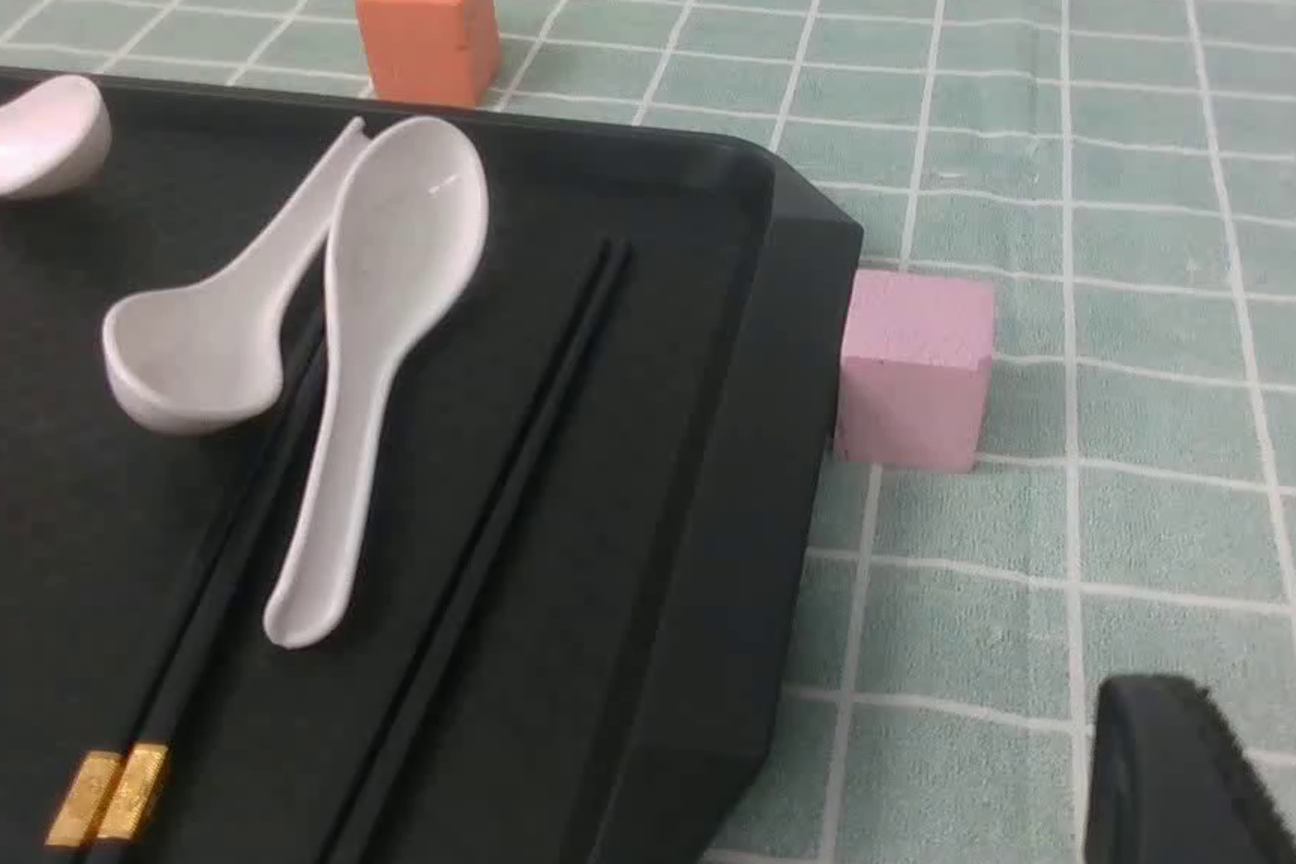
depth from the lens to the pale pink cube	0.307 meters
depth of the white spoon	0.332 meters
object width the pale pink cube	0.034 meters
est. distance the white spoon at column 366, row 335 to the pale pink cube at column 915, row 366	0.133 meters
